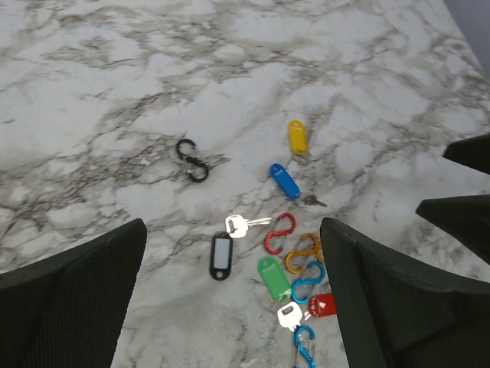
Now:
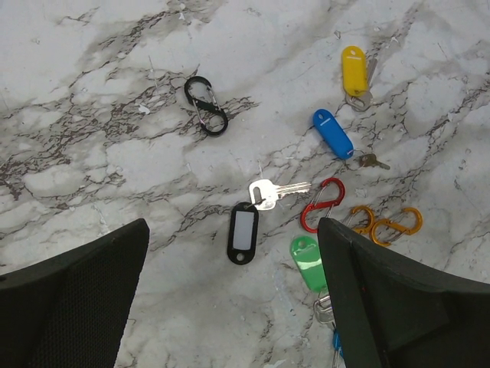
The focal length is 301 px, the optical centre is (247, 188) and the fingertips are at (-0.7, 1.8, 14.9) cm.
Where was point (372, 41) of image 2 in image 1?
[308, 117]
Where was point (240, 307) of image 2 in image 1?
[220, 315]
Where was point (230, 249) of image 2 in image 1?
[211, 268]
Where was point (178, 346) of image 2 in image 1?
[170, 351]
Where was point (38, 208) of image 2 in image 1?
[58, 237]
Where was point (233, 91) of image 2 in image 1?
[211, 150]
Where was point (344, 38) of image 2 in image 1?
[289, 115]
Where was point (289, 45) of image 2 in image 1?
[251, 118]
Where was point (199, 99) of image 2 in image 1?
[187, 155]
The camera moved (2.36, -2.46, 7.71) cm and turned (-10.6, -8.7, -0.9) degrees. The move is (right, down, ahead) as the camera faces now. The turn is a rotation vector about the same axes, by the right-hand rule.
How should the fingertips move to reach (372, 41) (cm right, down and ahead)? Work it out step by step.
Match in image 1: (308, 117)
Lens distortion: small, but the shift is too small to rely on once the turn is undone
Depth by eye ≈ 27.7 cm
Right of the camera ≈ 11.6 cm
Down from the camera ≈ -13.7 cm
From the fingertips = (right, down, depth) - fingertips = (11.6, -13.7, 27.7) - (-0.7, 1.8, 14.9) = (12.3, -15.5, 12.8) cm
Between the fingers? no
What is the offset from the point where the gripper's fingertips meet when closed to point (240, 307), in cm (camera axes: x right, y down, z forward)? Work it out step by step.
Match in image 1: (220, 315)
Lens distortion: small
Without the rotation = (220, 315) rotated by (10.6, 8.7, 0.9) degrees = (265, 253)
Shift in y = 253 - 307 = -54 px
Pixels from centre = 253 - 188 = 65 px
Depth = (focal length · move down - pixels from centre · move ahead) / shift = (301 · (-2.46) - 65 · 7.71) / (-54) = (-740.46 - 501.15) / (-54) = -1241.61 / (-54) = 23.0 cm
Right of the camera = (x - centre x) · depth / focal length = (240 - 247) · 23.0 / 301 = -0.5 cm
Down from the camera = (y - centre y) · depth / focal length = (307 - 188) · 23.0 / 301 = 9.1 cm
From the fingertips = (right, down, depth) - fingertips = (-0.5, 9.1, 23.0) - (-0.7, 1.8, 14.9) = (0.2, 7.3, 8.1) cm
Between the fingers? no
